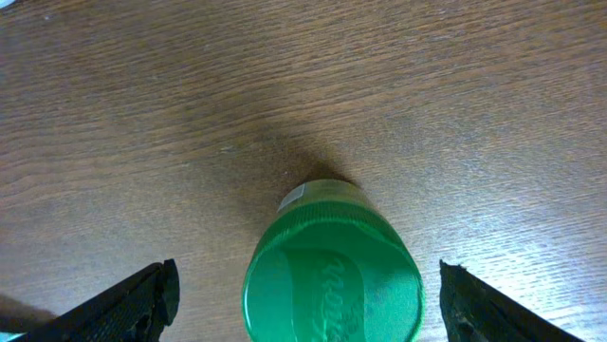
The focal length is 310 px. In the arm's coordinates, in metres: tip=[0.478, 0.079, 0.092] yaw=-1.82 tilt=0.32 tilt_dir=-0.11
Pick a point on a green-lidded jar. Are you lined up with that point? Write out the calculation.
Green-lidded jar: pixel (334, 289)
Where the gripper would land: (301, 268)
Offset right in the picture ≈ 0.011 m
Offset up in the picture ≈ -0.007 m
Picture right, in the arm's axes = (cos(yaw), sin(yaw)) = (cos(-1.82), sin(-1.82)) = (-0.247, -0.969)
Picture up, in the arm's axes = (-sin(yaw), cos(yaw)) = (0.969, -0.247)
Move = offset right × picture right + offset up × picture up = 0.011 × (-0.247, -0.969) + (-0.007) × (0.969, -0.247) = (-0.009, -0.009) m
Goal = tip + move = (0.478, 0.079) + (-0.009, -0.009) = (0.469, 0.070) m
Distance to move = √((-0.009)² + (-0.009)²) = 0.013 m
Lined up (within 0.02 m)? 0.013 < 0.02, so yes
